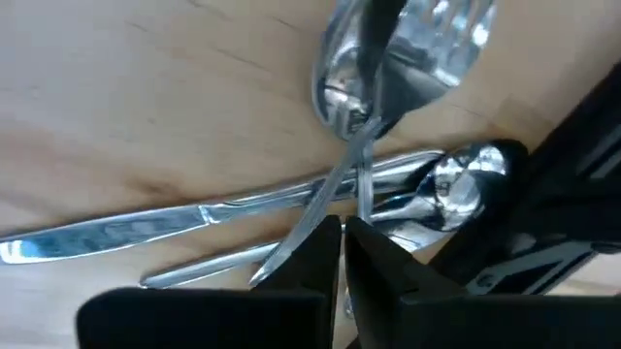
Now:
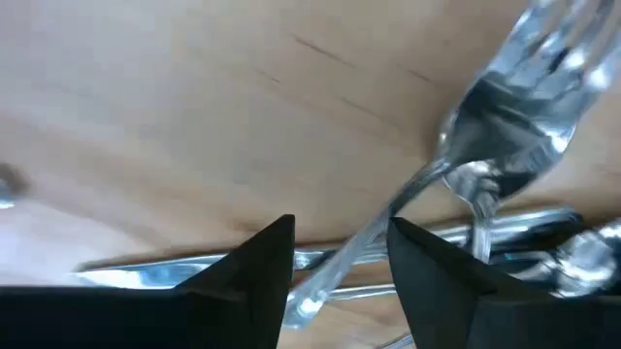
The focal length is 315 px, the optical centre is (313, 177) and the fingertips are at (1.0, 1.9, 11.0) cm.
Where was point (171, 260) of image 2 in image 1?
[67, 225]
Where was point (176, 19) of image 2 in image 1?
out of view
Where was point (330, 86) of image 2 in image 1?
[206, 38]
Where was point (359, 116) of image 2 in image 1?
[238, 66]
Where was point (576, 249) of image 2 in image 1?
[452, 186]
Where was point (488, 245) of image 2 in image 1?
[371, 190]
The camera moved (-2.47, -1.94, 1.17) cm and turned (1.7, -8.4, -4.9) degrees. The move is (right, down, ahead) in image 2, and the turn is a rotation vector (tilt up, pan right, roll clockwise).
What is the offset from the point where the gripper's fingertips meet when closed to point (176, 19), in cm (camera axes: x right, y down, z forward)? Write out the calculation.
Match in image 1: out of view, so can't triangulate
Depth by eye ≈ 9.7 cm
Right of the camera = (x − centre x) × depth ÷ focal length = (176 − 313) × 9.7 ÷ 315 = -4.2 cm
Down from the camera = (y − centre y) × depth ÷ focal length = (19 − 177) × 9.7 ÷ 315 = -4.9 cm
From the fingertips = (right, down, depth) − fingertips = (-4.2, -4.9, 9.7) − (1.0, 1.9, 11.0) = (-5.2, -6.8, -1.3) cm
Is that point where the fingertips would close? no
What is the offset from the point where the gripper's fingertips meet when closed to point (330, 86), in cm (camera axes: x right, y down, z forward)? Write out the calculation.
Match in image 1: (206, 38)
Lens distortion: small
Corrected for the turn = (206, 38) rotated by (-1.7, 8.4, 4.9) degrees = (267, 47)
Parallax in x = 267 − 330 = -63 px
Pixels from centre = 267 − 313 = -46 px
Depth = (focal length × move right − pixels from centre × move ahead) ÷ parallax = (315 × (-2.47) − (-46) × 1.17) ÷ (-63) = (-778.05 − (-53.82)) ÷ (-63) = -724.23 ÷ (-63) = 11.5 cm
Right of the camera = (x − centre x) × depth ÷ focal length = (330 − 313) × 11.5 ÷ 315 = 0.6 cm
Down from the camera = (y − centre y) × depth ÷ focal length = (86 − 177) × 11.5 ÷ 315 = -3.3 cm
From the fingertips = (right, down, depth) − fingertips = (0.6, -3.3, 11.5) − (1.0, 1.9, 11.0) = (-0.4, -5.2, 0.5) cm
Is that point where the fingertips would close? no
